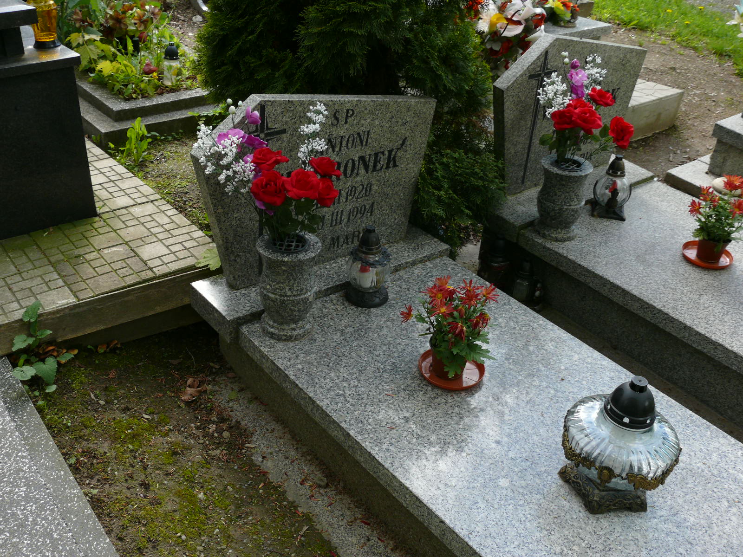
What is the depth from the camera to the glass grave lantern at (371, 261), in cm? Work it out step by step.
Opposite edges: (372, 225), (364, 308)
Real size across the line of sight ~ 23.1 cm
Size in pixels = sqrt((372 - 364)**2 + (308 - 225)**2) = 83 px
Focal length ~ 750 px
Distance from the camera = focal length * real size / size in pixels = 750 * 23.1 / 83 = 208.7 cm
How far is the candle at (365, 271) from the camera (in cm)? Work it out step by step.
Opposite edges: (371, 225), (365, 307)
Real size across the line of sight ~ 23.2 cm
Size in pixels = sqrt((371 - 365)**2 + (307 - 225)**2) = 82 px
Distance from the camera = focal length * real size / size in pixels = 750 * 23.2 / 82 = 212.2 cm
